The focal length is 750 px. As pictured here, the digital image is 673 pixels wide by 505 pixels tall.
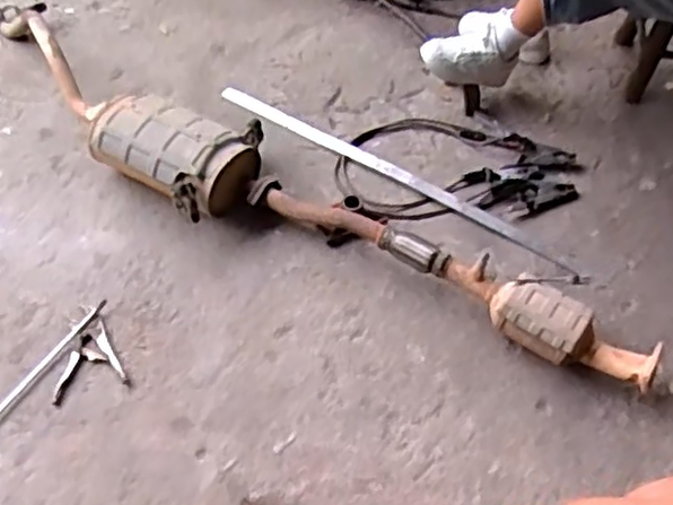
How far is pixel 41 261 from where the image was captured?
1745 mm

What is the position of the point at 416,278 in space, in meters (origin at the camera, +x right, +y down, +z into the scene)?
(0.179, 0.059, 1.698)

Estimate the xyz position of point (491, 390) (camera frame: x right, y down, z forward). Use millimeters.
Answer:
(318, 283, 1540)

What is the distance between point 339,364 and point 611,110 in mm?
961

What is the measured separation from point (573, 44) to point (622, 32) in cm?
13.0

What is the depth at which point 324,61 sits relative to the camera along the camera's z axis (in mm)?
2047

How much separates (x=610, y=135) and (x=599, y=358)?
630mm

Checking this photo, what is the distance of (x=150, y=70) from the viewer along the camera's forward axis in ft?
6.757

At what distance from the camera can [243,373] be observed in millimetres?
1609

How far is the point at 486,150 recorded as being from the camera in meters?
1.842

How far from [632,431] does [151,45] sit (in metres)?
1.587

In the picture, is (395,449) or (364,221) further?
(364,221)

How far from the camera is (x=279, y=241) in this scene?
1.735 metres

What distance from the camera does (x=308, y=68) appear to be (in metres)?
2.037

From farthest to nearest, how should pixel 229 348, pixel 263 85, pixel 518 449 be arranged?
pixel 263 85, pixel 229 348, pixel 518 449

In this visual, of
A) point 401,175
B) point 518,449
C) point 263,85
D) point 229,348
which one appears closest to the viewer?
point 518,449

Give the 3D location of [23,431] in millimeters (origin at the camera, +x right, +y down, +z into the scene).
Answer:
(-644, 367, 1538)

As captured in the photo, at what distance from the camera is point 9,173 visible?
189.7cm

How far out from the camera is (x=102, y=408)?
1564 millimetres

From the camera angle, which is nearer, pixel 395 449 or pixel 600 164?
pixel 395 449

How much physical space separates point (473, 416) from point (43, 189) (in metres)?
1.180

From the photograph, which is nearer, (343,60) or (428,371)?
(428,371)

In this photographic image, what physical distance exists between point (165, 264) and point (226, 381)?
0.332 metres
